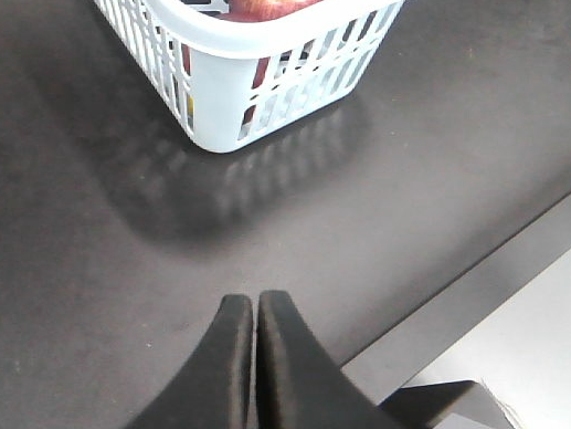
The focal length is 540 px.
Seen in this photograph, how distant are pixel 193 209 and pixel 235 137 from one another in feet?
0.188

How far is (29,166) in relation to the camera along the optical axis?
0.370 m

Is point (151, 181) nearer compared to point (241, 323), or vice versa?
point (241, 323)

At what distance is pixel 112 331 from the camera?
329mm

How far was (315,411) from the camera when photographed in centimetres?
7.4

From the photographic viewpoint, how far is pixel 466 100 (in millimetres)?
457

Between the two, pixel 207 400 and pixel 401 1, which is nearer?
pixel 207 400

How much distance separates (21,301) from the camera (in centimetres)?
32.8

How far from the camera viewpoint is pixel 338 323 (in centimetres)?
35.3

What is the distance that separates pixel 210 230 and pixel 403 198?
0.143 m

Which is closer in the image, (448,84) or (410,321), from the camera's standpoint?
(410,321)

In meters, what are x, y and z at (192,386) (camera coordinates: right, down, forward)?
(-0.013, 0.025, 0.080)

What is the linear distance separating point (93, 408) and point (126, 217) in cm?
12.0

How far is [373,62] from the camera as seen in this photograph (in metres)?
0.462

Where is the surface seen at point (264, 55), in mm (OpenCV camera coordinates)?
(-10, -79, 269)

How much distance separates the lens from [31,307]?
328 millimetres

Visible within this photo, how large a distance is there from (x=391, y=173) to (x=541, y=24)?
0.234 meters

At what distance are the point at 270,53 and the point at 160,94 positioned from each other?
0.471ft

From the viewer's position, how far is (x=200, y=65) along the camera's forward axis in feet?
0.949

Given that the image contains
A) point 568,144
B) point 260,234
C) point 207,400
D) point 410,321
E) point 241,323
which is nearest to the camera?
point 207,400

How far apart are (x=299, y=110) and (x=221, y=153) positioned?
0.065m

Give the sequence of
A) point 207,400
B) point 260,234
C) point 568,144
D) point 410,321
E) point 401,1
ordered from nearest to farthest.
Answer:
point 207,400 < point 410,321 < point 401,1 < point 260,234 < point 568,144

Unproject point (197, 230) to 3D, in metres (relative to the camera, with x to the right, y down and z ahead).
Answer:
(-0.059, 0.011, 0.368)
